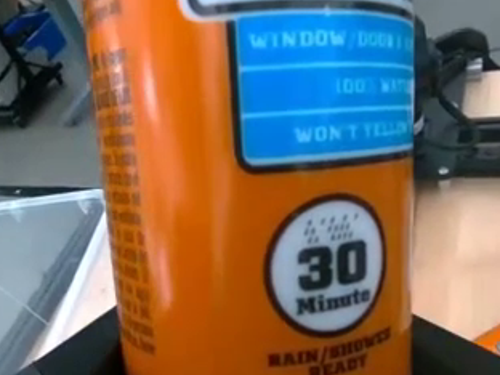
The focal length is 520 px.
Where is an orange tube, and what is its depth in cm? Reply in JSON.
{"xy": [249, 34], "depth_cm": 6.2}
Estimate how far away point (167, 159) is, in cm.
6.6
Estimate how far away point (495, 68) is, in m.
0.645
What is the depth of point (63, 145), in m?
2.754
